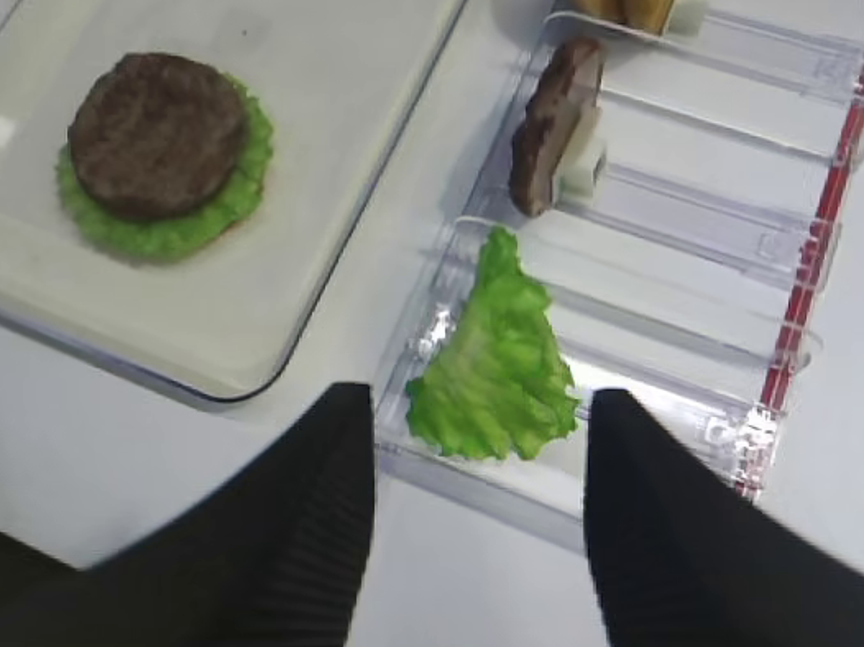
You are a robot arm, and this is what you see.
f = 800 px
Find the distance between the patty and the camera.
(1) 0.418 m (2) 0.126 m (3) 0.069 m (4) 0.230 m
1
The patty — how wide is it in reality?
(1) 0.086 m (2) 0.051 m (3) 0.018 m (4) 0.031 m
1
